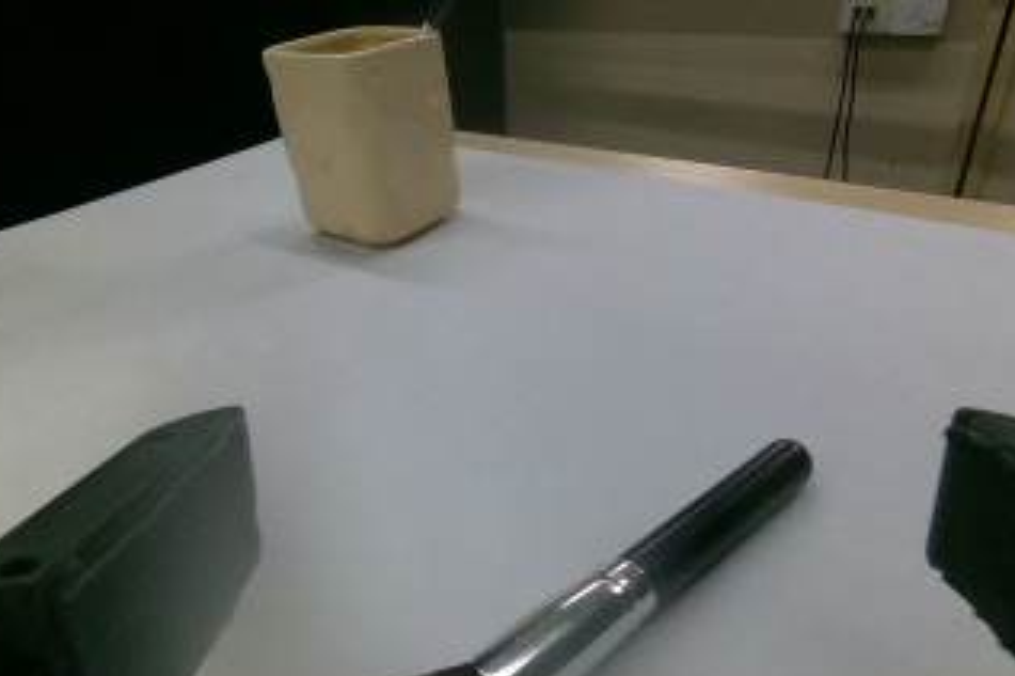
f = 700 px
<question>How wide is the handle where the fingers would close on it?</question>
<answer>1.5 cm</answer>
<question>distance from camera to the handle?</question>
<answer>19.5 cm</answer>
<question>How far is the beige cup from where the picture was taken?</question>
<answer>35.6 cm</answer>
